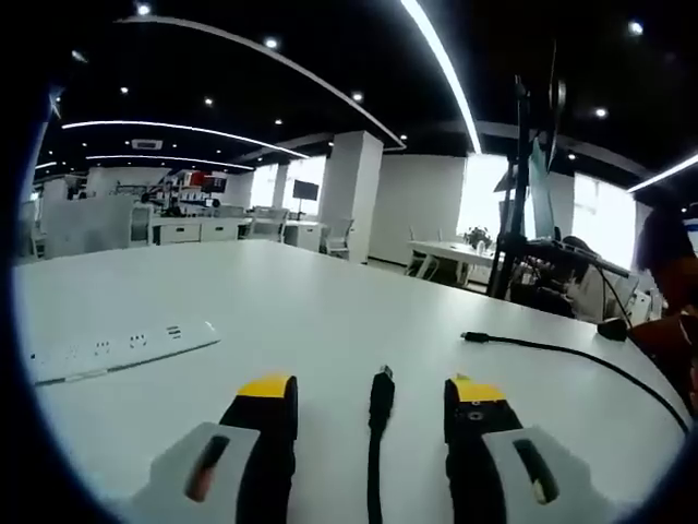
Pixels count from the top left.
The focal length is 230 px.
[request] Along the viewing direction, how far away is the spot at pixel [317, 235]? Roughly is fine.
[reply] Around 290 centimeters.
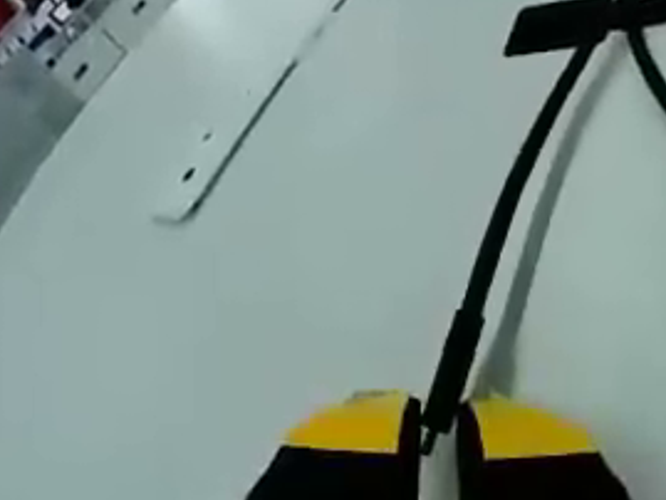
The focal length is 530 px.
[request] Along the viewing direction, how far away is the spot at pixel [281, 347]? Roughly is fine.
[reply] Around 19 centimeters.
